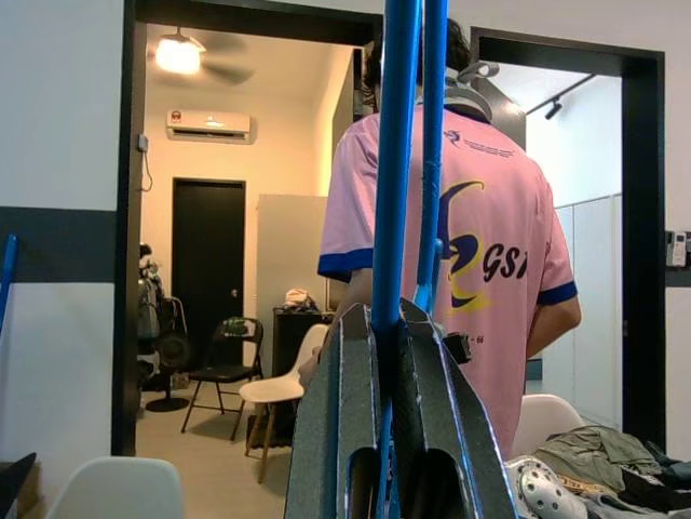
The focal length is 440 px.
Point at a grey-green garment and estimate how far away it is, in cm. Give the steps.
Pixel: (588, 454)
Edge pixels: (591, 483), (607, 428)
Apparent size = √((607 - 591)² + (483 - 428)²) = 57 px
Physical size ≈ 13.2 cm
Distance from the camera = focal length · physical size / apparent size = 440 · 13.2 / 57 = 101.9 cm
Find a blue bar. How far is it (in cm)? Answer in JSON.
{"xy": [433, 15], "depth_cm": 11.9}
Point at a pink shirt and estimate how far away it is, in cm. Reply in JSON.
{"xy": [504, 256], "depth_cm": 80.1}
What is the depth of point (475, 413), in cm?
7.1
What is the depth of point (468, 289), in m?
0.771
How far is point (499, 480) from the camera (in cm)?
6.1
